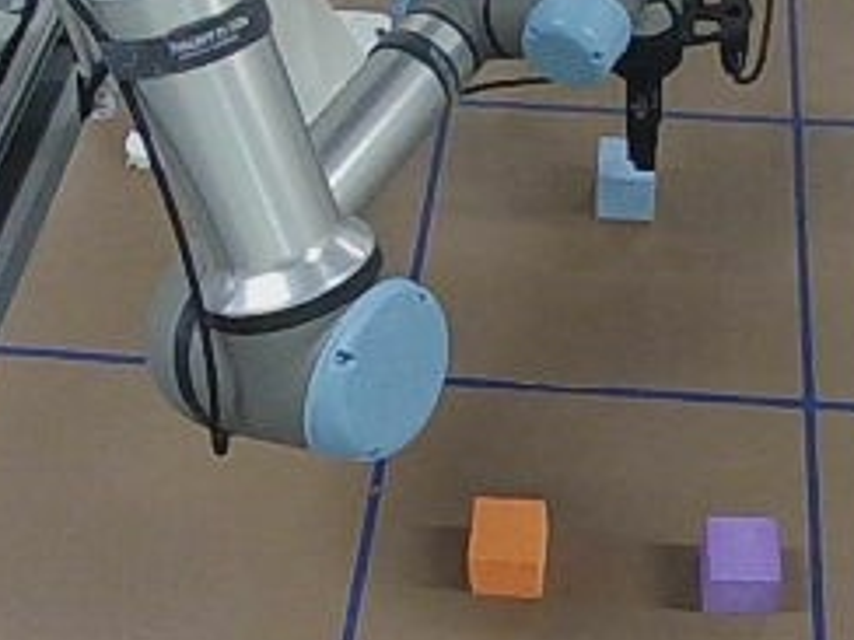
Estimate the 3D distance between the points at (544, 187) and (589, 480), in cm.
38.0
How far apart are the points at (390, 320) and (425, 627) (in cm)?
39.4
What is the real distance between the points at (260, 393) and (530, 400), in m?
0.458
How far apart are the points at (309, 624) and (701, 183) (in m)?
0.640
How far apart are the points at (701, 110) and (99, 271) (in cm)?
67.6
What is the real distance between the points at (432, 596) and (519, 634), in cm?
8.4
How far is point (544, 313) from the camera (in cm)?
129.5
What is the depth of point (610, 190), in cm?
134.2
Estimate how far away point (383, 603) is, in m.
1.112
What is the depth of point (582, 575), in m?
1.123
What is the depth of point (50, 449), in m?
1.194
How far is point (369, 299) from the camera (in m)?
0.774
